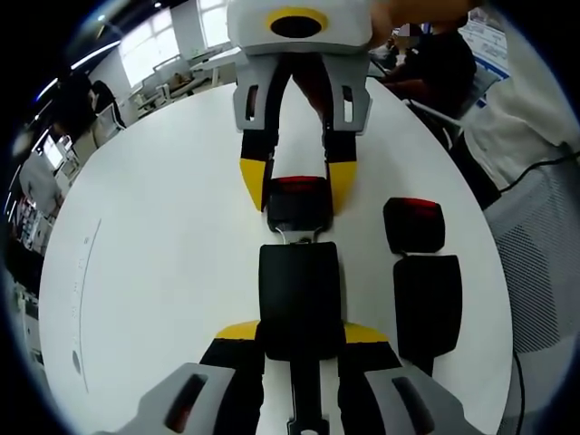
- Tell me the distance from the viewpoint to the point at (265, 104).
- 4.7 inches.
- The point at (218, 111) — depth?
- 11.8 inches.
- What depth does the camera see the point at (187, 309) at?
- 5.2 inches.
- What depth would a depth sensor at the camera report for the point at (411, 163)?
- 7.9 inches.
